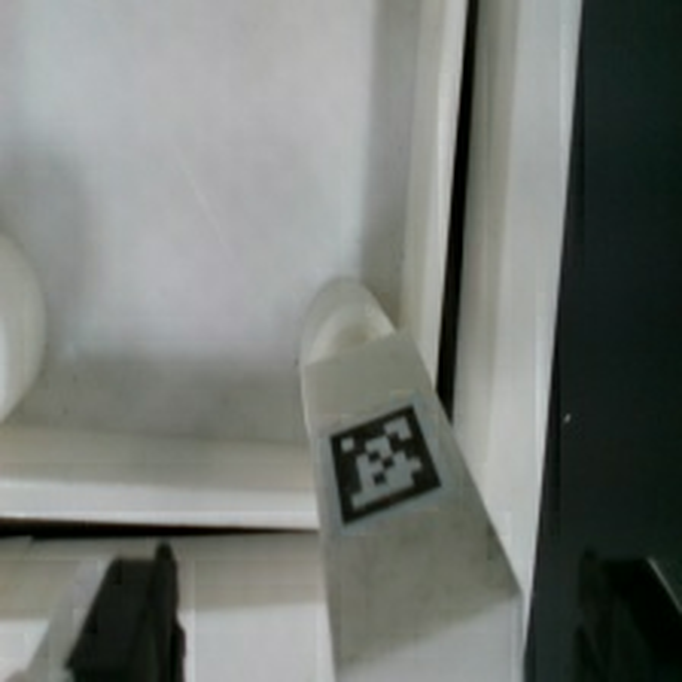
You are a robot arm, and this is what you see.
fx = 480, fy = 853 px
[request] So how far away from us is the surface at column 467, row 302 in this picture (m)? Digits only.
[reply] 0.166
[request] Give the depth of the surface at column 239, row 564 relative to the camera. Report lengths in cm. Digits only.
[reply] 15.6
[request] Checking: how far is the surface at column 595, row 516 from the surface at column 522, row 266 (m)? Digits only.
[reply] 0.091
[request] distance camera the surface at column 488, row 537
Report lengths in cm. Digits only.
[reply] 8.2
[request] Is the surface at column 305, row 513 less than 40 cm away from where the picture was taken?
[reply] yes
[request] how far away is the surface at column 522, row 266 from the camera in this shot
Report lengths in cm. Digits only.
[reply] 15.1
